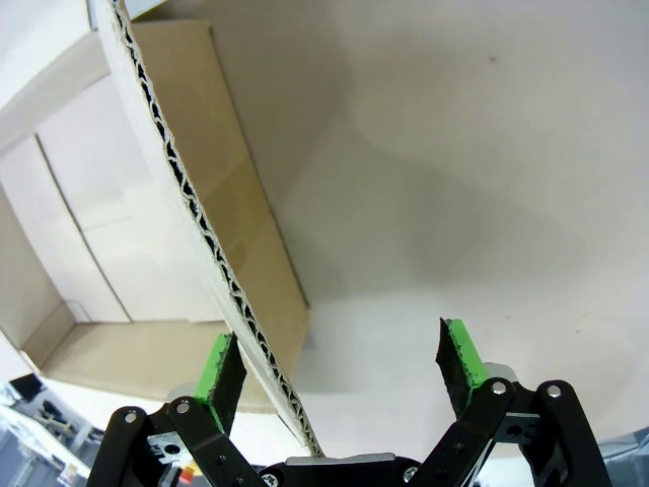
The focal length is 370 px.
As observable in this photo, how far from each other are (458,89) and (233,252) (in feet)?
0.562

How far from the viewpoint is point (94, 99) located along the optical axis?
0.244m

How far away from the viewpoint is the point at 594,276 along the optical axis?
0.250 metres

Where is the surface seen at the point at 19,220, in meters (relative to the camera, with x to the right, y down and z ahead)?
(-0.380, -0.040, 0.347)

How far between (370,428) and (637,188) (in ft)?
1.288

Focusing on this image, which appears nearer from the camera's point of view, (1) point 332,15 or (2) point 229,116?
(1) point 332,15

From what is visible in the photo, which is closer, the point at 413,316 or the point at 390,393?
the point at 413,316

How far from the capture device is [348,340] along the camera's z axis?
1.118 feet

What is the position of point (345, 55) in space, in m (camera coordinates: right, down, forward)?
(0.013, -0.122, 0.205)

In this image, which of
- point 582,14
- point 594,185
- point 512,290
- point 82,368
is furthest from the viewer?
point 82,368

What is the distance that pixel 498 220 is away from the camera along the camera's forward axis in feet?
0.804

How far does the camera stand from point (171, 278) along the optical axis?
332 millimetres

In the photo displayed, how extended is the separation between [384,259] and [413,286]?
0.114 ft

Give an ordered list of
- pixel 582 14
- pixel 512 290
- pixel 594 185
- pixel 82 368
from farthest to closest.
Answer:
1. pixel 82 368
2. pixel 512 290
3. pixel 594 185
4. pixel 582 14

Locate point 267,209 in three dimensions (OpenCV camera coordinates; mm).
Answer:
(-43, -32, 271)

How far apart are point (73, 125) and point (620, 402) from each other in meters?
0.670

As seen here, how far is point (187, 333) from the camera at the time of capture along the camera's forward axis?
0.352 metres

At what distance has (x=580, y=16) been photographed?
0.154 metres

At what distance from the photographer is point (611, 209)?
0.712 feet

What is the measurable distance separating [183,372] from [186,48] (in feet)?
0.857

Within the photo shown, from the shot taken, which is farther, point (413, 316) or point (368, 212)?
point (413, 316)

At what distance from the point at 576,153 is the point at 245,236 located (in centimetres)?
23.2

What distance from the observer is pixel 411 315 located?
309 millimetres
